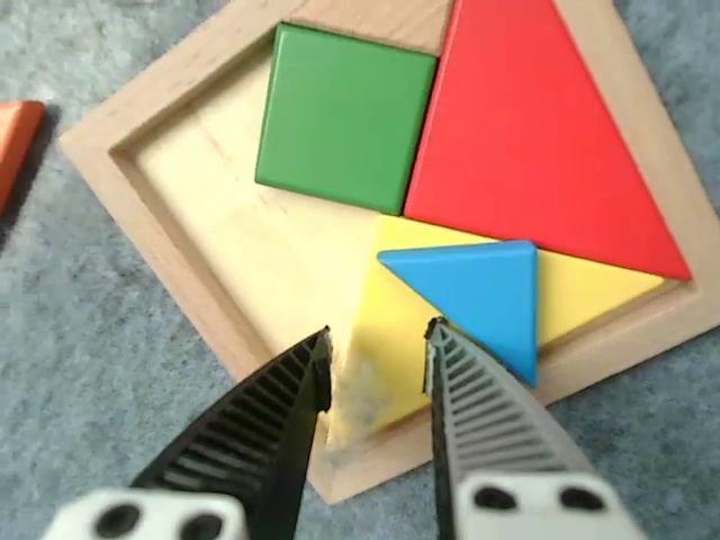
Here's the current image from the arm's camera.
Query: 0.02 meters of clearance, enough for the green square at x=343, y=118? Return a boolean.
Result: false
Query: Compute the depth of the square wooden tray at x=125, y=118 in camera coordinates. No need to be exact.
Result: about 0.12 meters
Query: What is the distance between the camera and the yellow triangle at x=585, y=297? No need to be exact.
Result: about 0.12 meters
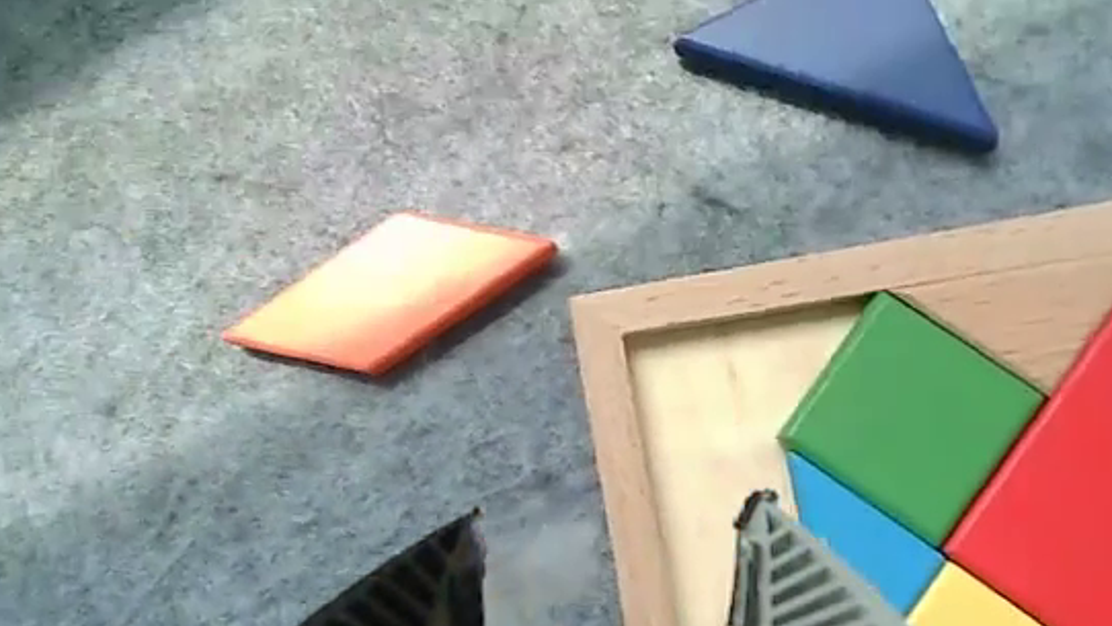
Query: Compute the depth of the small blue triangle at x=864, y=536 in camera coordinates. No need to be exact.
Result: about 0.18 meters
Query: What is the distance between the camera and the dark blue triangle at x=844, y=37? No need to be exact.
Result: about 0.18 meters
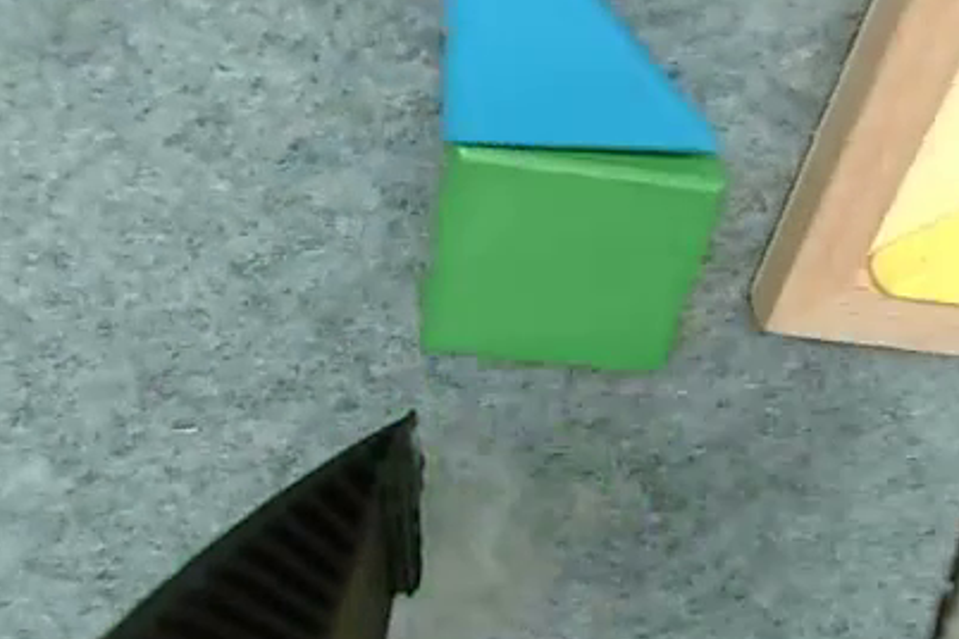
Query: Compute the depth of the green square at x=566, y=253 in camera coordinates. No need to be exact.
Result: about 0.14 meters
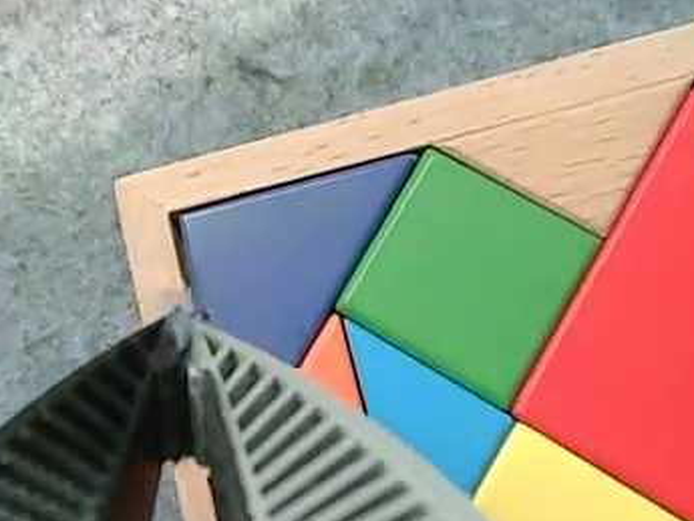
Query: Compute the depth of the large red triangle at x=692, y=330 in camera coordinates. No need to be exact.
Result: about 0.16 meters
